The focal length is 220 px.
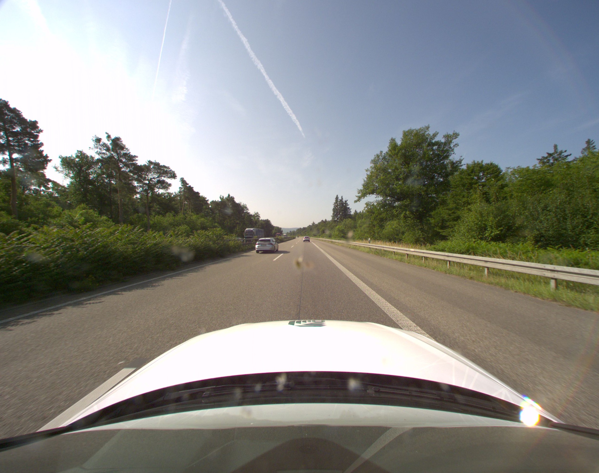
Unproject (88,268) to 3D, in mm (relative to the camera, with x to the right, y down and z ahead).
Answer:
(-6611, 997, 6880)

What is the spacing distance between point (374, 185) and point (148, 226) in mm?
47344

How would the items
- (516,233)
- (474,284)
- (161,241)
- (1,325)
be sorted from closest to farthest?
1. (1,325)
2. (474,284)
3. (161,241)
4. (516,233)

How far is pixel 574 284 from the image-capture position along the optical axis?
5666mm

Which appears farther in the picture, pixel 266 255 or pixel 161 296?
pixel 266 255

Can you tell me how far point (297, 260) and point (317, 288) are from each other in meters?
7.95

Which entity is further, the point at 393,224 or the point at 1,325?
the point at 393,224

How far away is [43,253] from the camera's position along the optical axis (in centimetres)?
608

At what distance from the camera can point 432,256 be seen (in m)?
10.6

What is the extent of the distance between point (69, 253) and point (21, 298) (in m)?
1.84

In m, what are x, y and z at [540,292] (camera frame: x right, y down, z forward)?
(5.70, 1.37, 5.40)

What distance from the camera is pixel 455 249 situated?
10437 millimetres

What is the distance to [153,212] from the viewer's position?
71.2 metres

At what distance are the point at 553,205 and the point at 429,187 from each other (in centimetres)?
1807

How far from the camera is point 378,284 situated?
7062 mm

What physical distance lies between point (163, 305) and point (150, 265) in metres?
5.16

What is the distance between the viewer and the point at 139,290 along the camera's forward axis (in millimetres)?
6607

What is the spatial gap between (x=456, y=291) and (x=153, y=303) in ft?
25.4

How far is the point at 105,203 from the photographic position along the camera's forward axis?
4881cm

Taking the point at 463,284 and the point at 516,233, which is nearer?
the point at 463,284

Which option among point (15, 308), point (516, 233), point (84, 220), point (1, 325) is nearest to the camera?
point (1, 325)

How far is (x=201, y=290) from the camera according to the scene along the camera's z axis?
21.5 feet

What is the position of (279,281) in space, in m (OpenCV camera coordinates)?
(-0.84, 1.59, 7.79)
